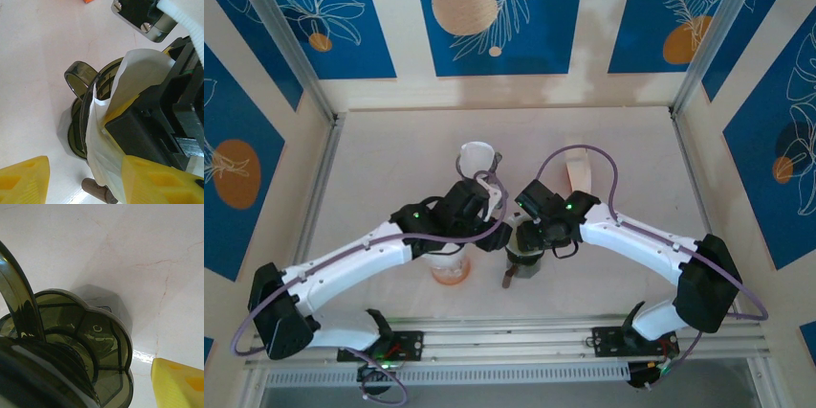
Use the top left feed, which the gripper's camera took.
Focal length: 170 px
Measured at the fingertips, my distance to the white paper coffee filter at pixel (116, 105) is 53 mm.
You point straight at the short brown wooden stick at pixel (95, 191) after moving 14 mm to the right and 125 mm down.
Counting only the direction the gripper points, the short brown wooden stick at pixel (95, 191) is ahead of the jaw tips by 73 mm.
